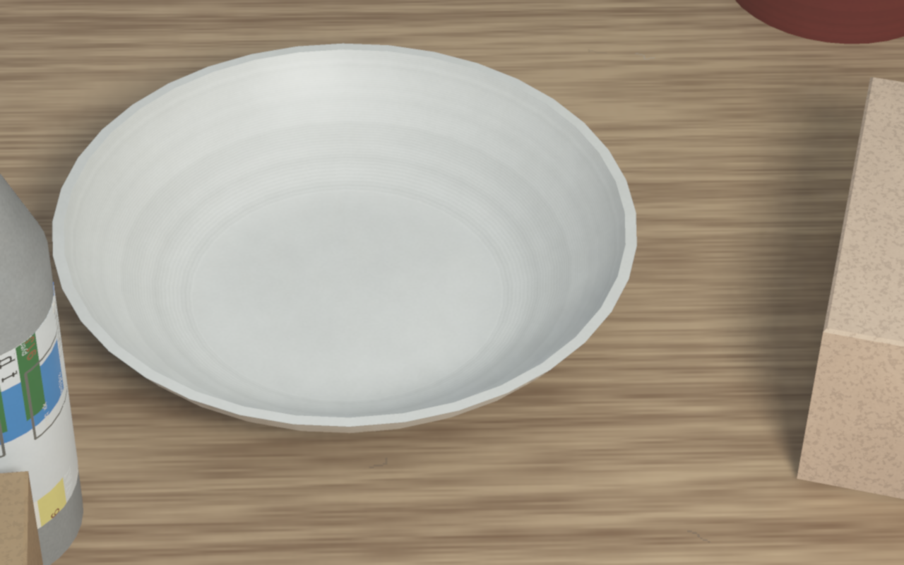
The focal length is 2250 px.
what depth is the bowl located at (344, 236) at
~644 mm
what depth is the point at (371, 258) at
~638 mm
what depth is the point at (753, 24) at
~732 mm
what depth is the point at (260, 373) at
~602 mm
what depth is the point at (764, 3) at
~728 mm
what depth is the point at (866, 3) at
~714 mm
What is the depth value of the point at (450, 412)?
~555 mm
